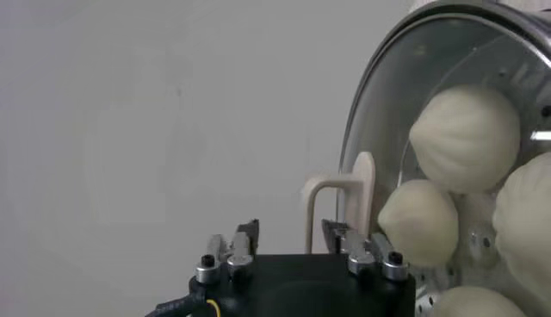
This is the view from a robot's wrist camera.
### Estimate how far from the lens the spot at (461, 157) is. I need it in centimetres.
18.2 centimetres from the camera.

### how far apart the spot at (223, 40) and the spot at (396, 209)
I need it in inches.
Straight line: 15.0 inches.

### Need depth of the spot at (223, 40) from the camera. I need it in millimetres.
The spot at (223, 40) sits about 469 millimetres away.

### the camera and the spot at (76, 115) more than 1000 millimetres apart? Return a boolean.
False

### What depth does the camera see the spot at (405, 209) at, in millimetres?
Close to 243 millimetres.

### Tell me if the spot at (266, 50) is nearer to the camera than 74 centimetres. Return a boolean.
True

